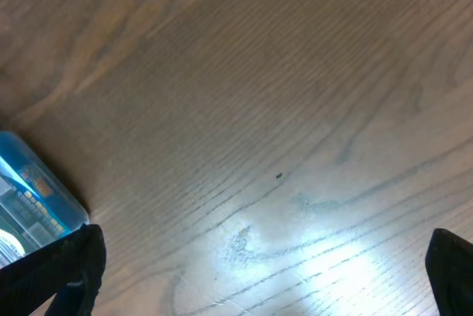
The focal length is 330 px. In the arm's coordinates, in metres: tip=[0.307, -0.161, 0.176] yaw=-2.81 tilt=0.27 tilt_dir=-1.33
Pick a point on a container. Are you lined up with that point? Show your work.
Container: at (14, 210)
Where the gripper would land: (261, 139)
Offset right in the picture ≈ -0.185 m
Offset up in the picture ≈ -0.047 m
Picture right, in the arm's axes = (cos(yaw), sin(yaw)) = (cos(-2.81), sin(-2.81)) = (-0.946, -0.326)
Picture up, in the arm's axes = (-sin(yaw), cos(yaw)) = (0.326, -0.946)
Move = offset right × picture right + offset up × picture up = -0.185 × (-0.946, -0.326) + (-0.047) × (0.326, -0.946) = (0.160, 0.105) m
Target = tip + move = (0.307, -0.161) + (0.160, 0.105) = (0.467, -0.056) m
Distance to move = √(0.160² + 0.105²) = 0.191 m
Lined up (within 0.02 m)? 0.191 ≥ 0.02, so no
